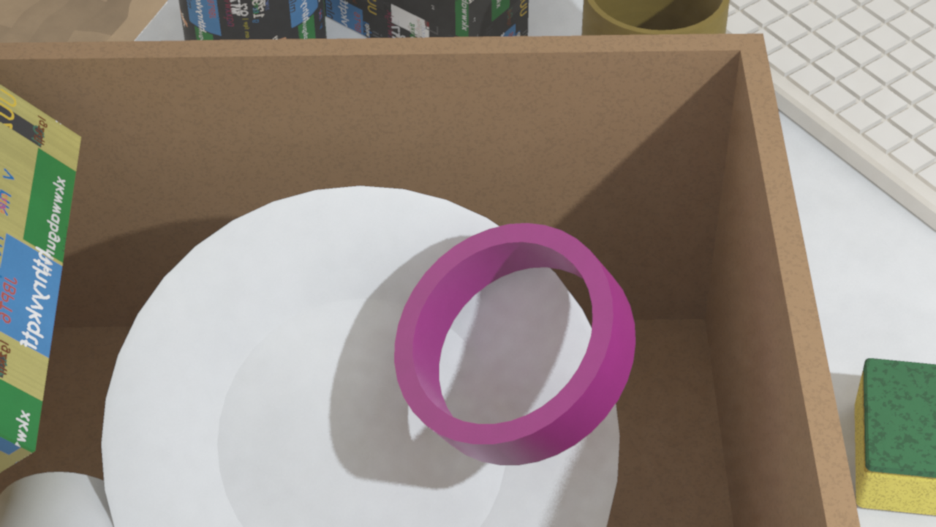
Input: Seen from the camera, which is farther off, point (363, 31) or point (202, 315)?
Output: point (363, 31)
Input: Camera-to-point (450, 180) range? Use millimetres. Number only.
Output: 813
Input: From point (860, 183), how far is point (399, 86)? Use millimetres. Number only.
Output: 295
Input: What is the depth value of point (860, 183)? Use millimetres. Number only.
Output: 950
